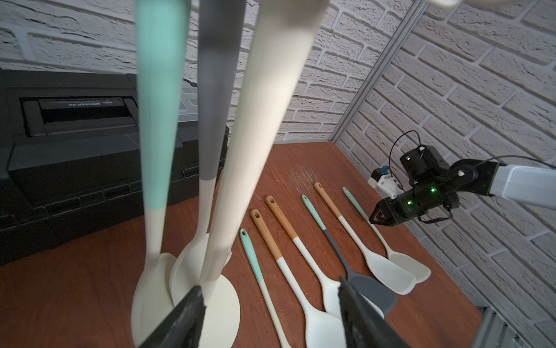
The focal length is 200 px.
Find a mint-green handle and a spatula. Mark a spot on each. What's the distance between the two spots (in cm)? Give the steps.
Mint-green handle: pixel (304, 197), depth ~ 56.6 cm
Spatula: pixel (391, 274), depth ~ 48.4 cm
Difference across the image ~ 26.6 cm
Depth difference = 56.6 - 48.4 = 8.2 cm
Total distance = sqrt(difference across the image**2 + depth difference**2) = sqrt(26.6**2 + 8.2**2) = 27.8 cm
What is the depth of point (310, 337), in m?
0.35
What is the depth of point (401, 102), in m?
0.67
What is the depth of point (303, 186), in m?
0.61
